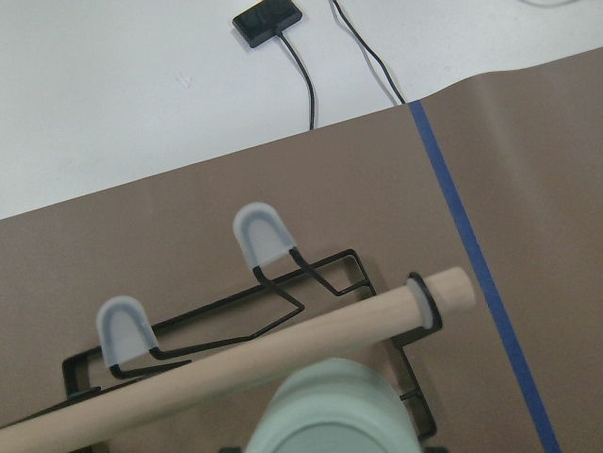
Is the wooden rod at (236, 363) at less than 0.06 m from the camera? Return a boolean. false
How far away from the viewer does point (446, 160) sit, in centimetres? about 35 cm
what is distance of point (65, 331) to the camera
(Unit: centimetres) about 34 cm
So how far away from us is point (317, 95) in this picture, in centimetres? about 49 cm
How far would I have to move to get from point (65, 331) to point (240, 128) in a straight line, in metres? about 0.26 m
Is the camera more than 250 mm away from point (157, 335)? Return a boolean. true
